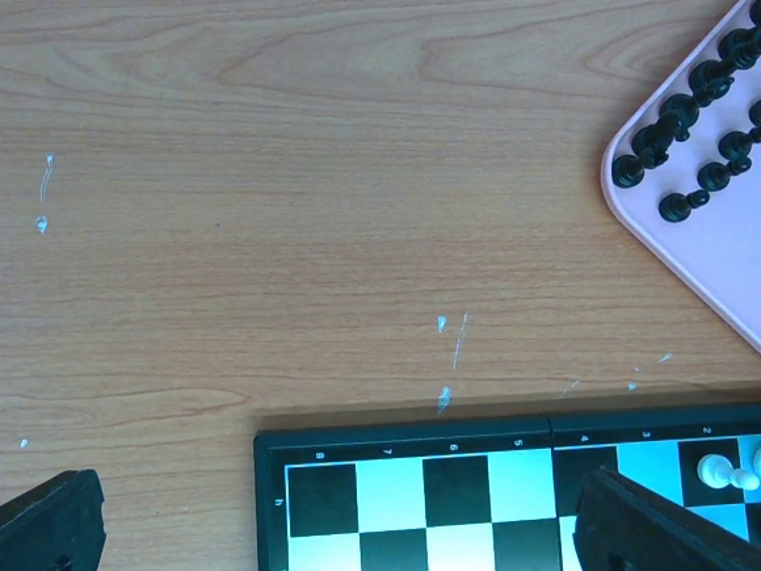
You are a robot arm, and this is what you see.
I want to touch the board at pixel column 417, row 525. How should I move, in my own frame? 3.6 centimeters right, 11.5 centimeters down, 10.2 centimeters forward
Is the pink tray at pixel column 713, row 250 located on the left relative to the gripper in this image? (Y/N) N
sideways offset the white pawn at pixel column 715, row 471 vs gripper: 18.0 centimeters right
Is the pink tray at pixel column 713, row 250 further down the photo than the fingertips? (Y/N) N
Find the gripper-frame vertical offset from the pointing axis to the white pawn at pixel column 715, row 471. 9.8 centimeters down
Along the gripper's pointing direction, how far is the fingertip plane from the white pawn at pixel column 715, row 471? 11.9 centimeters
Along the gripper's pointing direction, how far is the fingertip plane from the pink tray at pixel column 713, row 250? 19.1 centimeters
